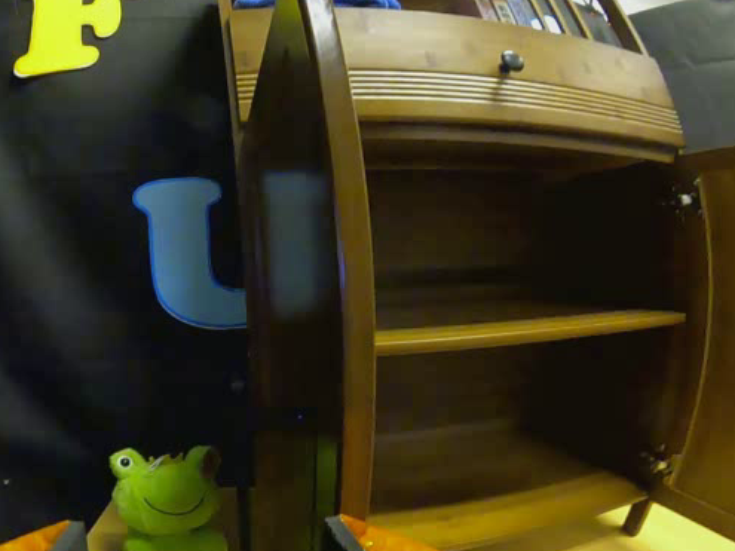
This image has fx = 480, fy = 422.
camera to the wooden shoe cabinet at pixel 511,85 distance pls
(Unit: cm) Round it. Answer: 46
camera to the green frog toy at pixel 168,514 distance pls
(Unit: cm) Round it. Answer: 46
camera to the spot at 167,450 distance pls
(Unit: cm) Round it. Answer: 79
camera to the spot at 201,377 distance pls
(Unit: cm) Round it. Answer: 80
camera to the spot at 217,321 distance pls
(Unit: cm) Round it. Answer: 80
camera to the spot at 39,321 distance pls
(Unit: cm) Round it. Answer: 69
